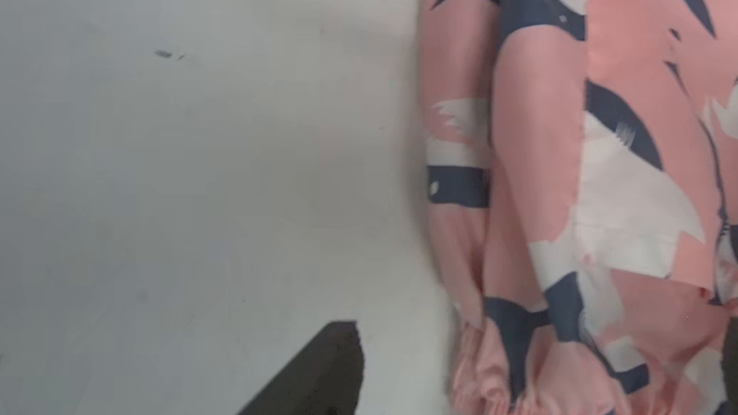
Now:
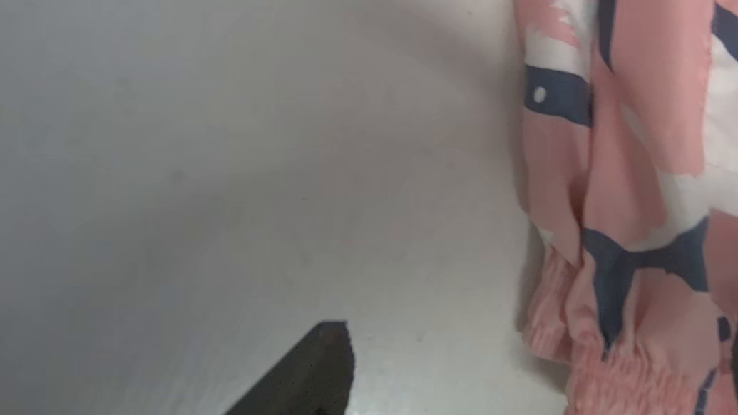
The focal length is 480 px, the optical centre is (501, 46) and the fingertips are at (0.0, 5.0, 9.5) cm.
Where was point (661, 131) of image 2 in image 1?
[521, 207]
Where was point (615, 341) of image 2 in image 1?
[520, 395]
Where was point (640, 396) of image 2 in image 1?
out of view
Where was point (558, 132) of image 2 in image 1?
[454, 217]
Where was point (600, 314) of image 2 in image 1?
[509, 372]
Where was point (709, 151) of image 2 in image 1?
[584, 215]
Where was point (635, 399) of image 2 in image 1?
out of view
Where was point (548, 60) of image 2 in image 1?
[439, 158]
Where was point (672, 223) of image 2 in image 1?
[540, 285]
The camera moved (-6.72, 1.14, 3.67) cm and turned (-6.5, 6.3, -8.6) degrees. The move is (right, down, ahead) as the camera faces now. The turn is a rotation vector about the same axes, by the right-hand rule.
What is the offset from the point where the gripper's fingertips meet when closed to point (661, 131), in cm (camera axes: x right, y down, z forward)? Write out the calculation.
In image 1: (521, 207)
Lens distortion: small
With the camera's turn undone = (521, 207) rotated by (6.5, -6.3, 8.6) degrees = (449, 146)
Disparity in x = 449 - 661 = -212 px
Pixels from centre = 449 - 501 = -52 px
Depth = (focal length × move right - pixels from centre × move ahead) / disparity = (480 × (-6.72) - (-52) × 3.67) / (-212) = (-3225.6 - (-190.84)) / (-212) = -3034.76 / (-212) = 14.3 cm
Right of the camera = (x - centre x) × depth / focal length = (661 - 501) × 14.3 / 480 = 4.8 cm
Down from the camera = (y - centre y) × depth / focal length = (131 - 46) × 14.3 / 480 = 2.5 cm
Offset = (right, down, depth) - fingertips = (4.8, 2.5, 14.3) - (0.0, 5.0, 9.5) = (4.8, -2.5, 4.8) cm
Between the fingers? no
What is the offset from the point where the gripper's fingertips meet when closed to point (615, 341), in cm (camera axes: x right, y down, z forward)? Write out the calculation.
In image 1: (520, 395)
Lens distortion: small
With the camera's turn undone = (520, 395) rotated by (6.5, -6.3, 8.6) degrees = (423, 315)
Disparity in x = 423 - 615 = -192 px
Pixels from centre = 423 - 501 = -78 px
Depth = (focal length × move right - pixels from centre × move ahead) / disparity = (480 × (-6.72) - (-78) × 3.67) / (-192) = (-3225.6 - (-286.26)) / (-192) = -2939.34 / (-192) = 15.3 cm
Right of the camera ≈ 3.6 cm
Down from the camera ≈ 8.8 cm
Offset = (right, down, depth) - fingertips = (3.6, 8.8, 15.3) - (0.0, 5.0, 9.5) = (3.6, 3.8, 5.8) cm
Between the fingers? no
